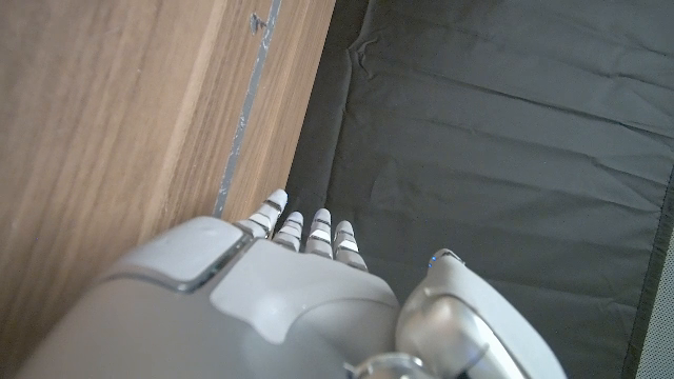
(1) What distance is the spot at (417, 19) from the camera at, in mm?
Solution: 507 mm
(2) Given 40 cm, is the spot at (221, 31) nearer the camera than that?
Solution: Yes
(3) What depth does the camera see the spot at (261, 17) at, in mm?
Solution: 217 mm
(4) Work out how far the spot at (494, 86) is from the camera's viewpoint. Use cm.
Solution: 51.1 cm
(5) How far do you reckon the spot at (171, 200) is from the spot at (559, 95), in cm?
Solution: 72.8 cm
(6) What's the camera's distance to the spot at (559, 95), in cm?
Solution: 51.6 cm
